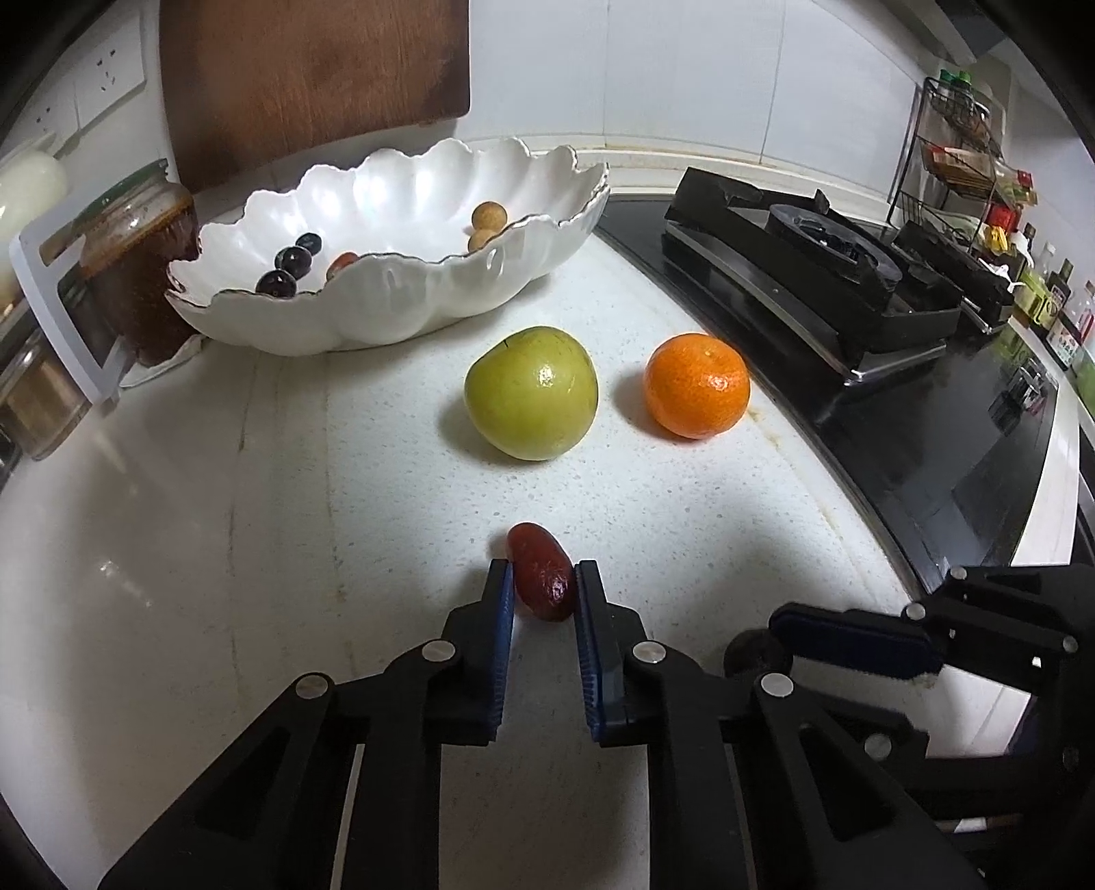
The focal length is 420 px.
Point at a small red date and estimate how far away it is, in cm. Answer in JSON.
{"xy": [541, 580], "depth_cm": 11.6}
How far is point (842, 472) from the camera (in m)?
0.157
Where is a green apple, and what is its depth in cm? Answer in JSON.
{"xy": [531, 392], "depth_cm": 13.2}
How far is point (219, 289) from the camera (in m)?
0.194
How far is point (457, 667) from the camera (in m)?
0.076
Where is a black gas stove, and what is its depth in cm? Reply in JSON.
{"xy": [822, 274], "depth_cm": 18.1}
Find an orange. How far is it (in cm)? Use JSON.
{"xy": [697, 385], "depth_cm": 14.9}
